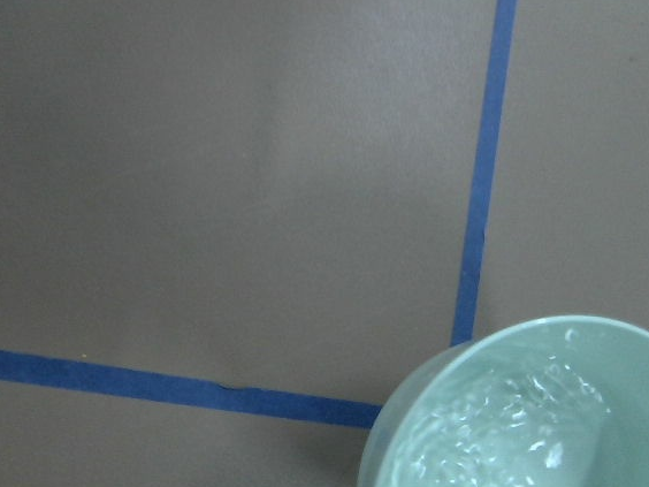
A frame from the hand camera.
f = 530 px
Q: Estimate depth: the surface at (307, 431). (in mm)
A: Approximately 244 mm
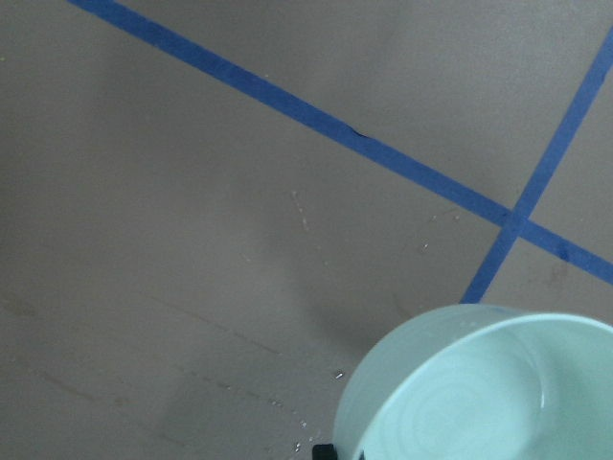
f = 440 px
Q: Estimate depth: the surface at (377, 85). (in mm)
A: Approximately 189 mm
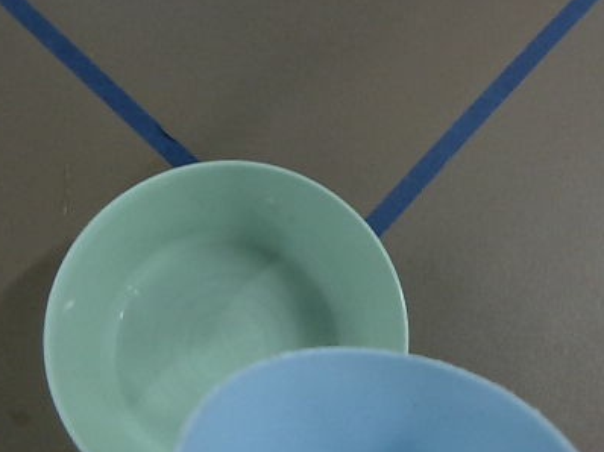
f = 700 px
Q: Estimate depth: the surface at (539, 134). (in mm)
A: Approximately 328 mm
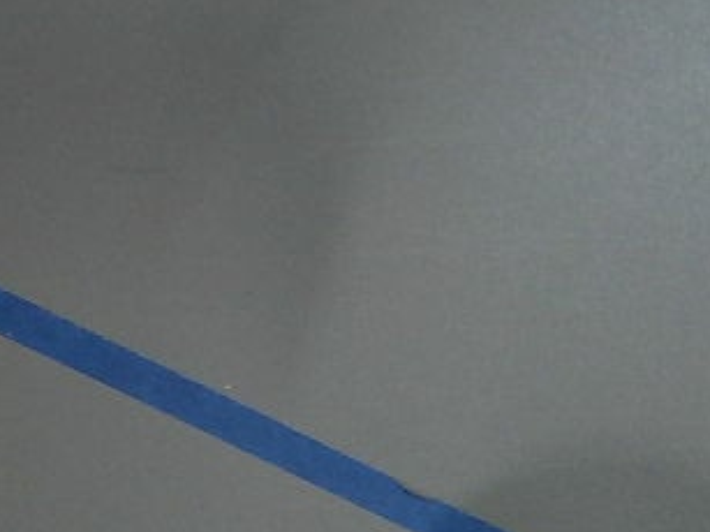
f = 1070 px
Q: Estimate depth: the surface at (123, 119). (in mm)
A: Approximately 256 mm
